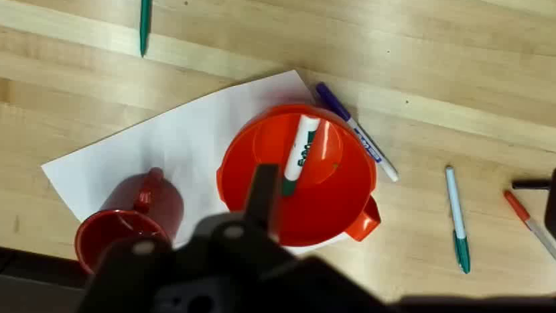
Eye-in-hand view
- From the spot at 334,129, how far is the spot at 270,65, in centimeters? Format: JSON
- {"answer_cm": 9.0}
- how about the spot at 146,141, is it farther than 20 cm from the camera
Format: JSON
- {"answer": true}
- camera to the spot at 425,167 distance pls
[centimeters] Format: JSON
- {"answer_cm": 51.9}
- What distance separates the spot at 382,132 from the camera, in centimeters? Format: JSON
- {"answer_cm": 50.6}
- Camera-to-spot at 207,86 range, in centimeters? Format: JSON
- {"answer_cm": 49.7}
